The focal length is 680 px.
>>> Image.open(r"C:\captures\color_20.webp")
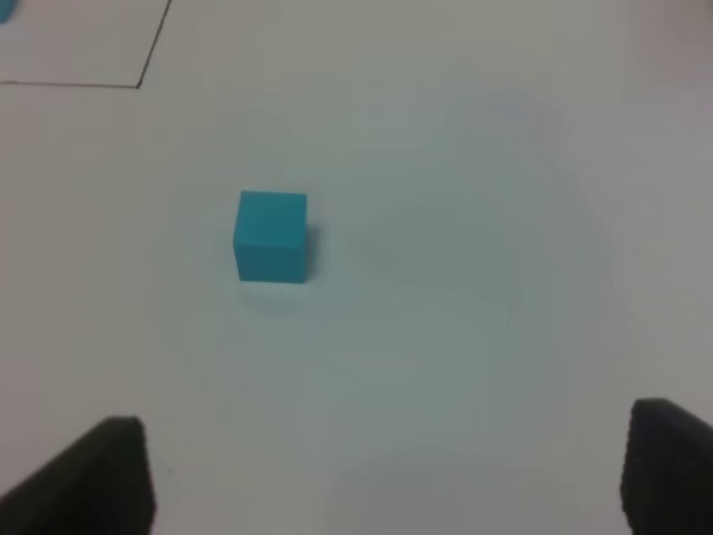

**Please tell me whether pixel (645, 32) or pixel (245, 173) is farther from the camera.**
Pixel (645, 32)

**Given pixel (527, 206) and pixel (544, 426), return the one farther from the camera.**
Pixel (527, 206)

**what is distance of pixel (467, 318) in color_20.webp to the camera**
40.9 cm

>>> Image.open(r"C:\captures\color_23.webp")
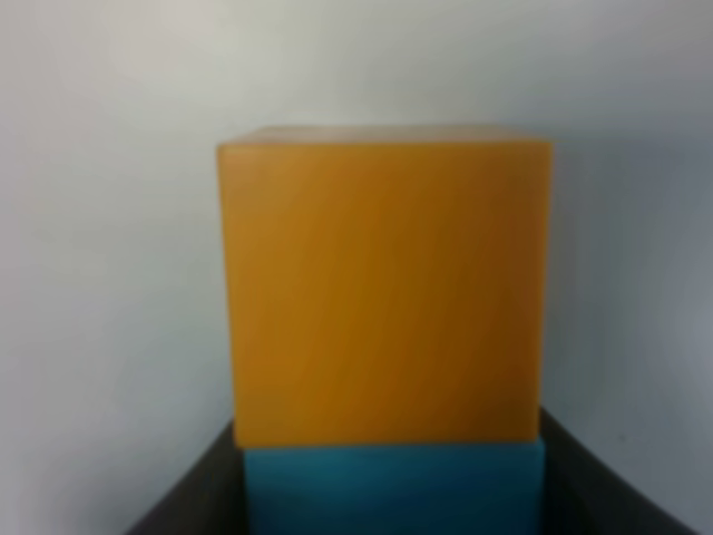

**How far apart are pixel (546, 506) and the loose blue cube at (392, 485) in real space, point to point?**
2.5 cm

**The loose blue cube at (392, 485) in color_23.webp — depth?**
10.1 cm

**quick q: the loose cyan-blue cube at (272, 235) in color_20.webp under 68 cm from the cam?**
Yes

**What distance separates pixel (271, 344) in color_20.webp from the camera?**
39.2 cm

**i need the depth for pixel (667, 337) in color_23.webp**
13.6 cm

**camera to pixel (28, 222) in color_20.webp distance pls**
43.8 cm

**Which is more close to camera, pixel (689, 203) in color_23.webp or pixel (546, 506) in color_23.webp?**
Pixel (546, 506) in color_23.webp

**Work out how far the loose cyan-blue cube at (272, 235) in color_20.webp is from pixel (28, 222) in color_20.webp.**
16.8 cm

